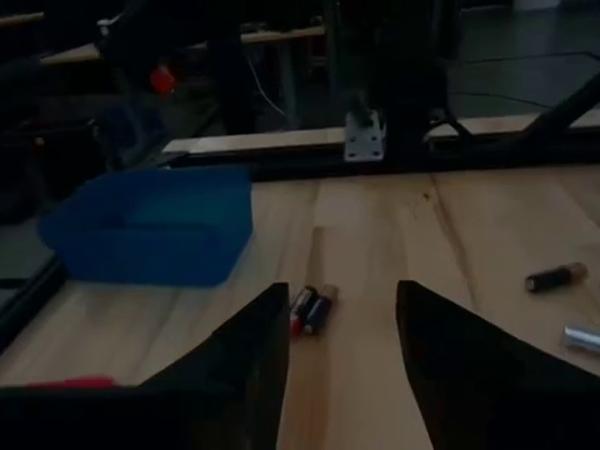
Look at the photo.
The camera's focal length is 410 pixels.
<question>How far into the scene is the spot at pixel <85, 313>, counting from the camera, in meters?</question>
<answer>0.372</answer>
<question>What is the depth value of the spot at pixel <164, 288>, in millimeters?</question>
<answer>389</answer>
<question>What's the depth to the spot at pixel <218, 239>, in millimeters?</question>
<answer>360</answer>
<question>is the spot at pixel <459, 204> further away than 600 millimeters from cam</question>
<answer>nope</answer>
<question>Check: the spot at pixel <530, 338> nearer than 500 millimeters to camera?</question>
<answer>yep</answer>
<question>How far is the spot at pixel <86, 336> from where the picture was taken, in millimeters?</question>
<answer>346</answer>
